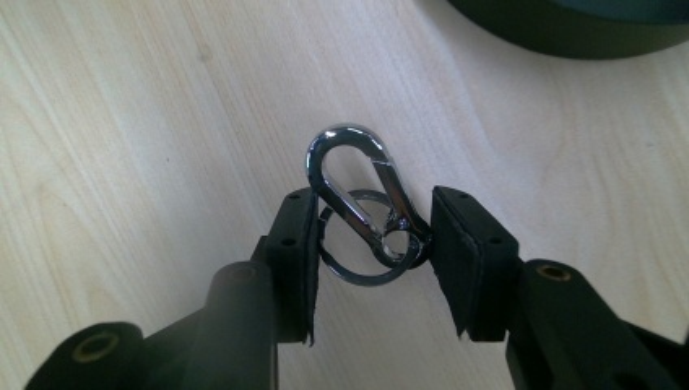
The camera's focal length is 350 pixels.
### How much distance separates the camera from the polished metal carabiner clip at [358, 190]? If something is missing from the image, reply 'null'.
~11 cm

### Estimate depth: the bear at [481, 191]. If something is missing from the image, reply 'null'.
null

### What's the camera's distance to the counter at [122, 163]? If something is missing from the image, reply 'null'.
~13 cm

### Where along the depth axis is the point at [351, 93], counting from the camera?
~13 cm

